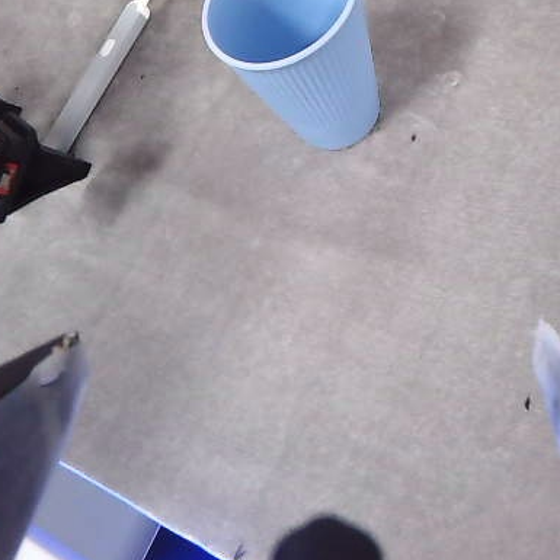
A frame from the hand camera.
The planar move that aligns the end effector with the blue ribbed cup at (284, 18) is 2 centimetres left and 5 centimetres up.
